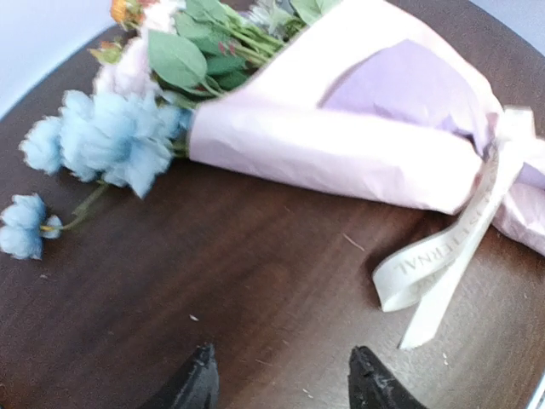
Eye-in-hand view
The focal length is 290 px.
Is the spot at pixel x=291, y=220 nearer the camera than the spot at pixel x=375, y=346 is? No
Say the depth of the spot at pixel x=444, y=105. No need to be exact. 16 centimeters
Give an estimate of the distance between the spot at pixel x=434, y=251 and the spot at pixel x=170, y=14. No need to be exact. 29 centimeters
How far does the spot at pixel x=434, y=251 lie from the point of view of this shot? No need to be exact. 18 centimeters
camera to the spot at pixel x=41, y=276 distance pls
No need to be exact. 21 centimeters
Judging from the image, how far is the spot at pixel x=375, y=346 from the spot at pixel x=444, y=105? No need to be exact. 18 centimeters
